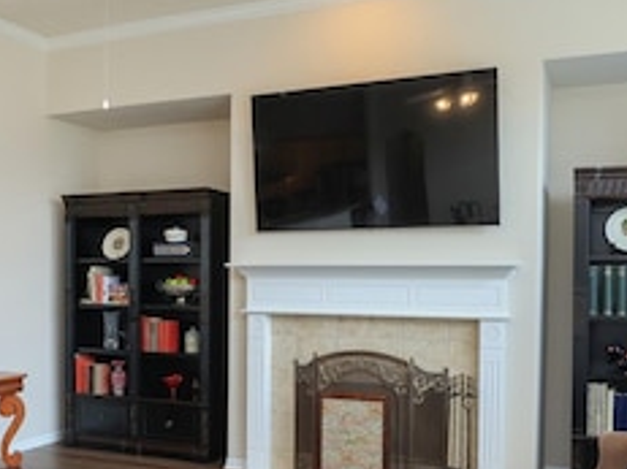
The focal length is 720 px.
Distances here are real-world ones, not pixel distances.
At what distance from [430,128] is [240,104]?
131 centimetres

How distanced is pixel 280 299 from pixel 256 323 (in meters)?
0.25

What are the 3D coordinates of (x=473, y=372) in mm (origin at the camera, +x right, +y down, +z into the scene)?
(936, 840, 4254)

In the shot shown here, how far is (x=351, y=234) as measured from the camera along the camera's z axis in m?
4.55

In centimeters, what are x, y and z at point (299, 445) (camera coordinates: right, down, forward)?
(-10, 138, 452)

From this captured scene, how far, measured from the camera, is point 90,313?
5629mm

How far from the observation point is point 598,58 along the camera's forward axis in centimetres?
418

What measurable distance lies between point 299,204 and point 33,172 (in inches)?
86.8

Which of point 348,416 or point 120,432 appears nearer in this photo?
point 348,416

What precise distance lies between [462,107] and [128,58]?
2.43 meters

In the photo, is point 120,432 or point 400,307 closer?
point 400,307

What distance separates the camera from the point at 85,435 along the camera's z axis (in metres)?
5.33

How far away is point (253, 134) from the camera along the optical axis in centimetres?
472

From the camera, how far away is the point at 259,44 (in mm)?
4811

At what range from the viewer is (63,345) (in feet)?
17.9

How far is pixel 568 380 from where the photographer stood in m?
4.61

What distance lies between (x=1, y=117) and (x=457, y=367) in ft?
11.8

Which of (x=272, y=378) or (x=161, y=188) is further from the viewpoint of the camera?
(x=161, y=188)

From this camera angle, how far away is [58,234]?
221 inches

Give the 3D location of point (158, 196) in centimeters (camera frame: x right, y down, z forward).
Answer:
(-114, -25, 518)

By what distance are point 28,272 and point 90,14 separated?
75.5 inches
